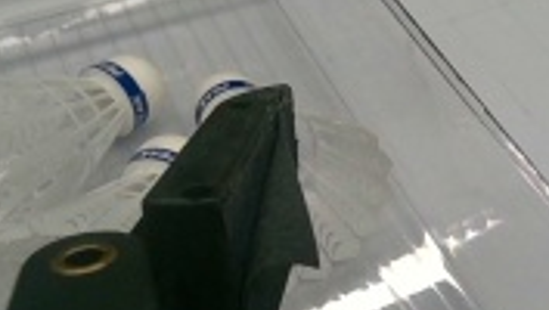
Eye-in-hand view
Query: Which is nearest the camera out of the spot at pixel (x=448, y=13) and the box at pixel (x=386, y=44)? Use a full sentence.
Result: Between the spot at pixel (x=448, y=13) and the box at pixel (x=386, y=44), the lens is nearest to the box at pixel (x=386, y=44).
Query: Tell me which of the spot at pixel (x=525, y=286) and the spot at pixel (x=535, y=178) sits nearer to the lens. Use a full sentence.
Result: Of the spot at pixel (x=525, y=286) and the spot at pixel (x=535, y=178), the one in front from the camera's view is the spot at pixel (x=535, y=178).
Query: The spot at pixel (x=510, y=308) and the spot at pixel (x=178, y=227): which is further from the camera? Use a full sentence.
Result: Checking the spot at pixel (x=510, y=308) against the spot at pixel (x=178, y=227), the farther from the camera turns out to be the spot at pixel (x=510, y=308).
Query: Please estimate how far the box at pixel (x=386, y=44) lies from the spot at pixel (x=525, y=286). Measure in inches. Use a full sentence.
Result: As the crow flies, the box at pixel (x=386, y=44) to the spot at pixel (x=525, y=286) is 3.7 inches.
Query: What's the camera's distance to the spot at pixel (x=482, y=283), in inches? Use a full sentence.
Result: The depth at the spot at pixel (x=482, y=283) is 8.7 inches.
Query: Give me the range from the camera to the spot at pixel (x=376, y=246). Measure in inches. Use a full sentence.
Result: In this image, the depth of the spot at pixel (x=376, y=246) is roughly 9.2 inches.
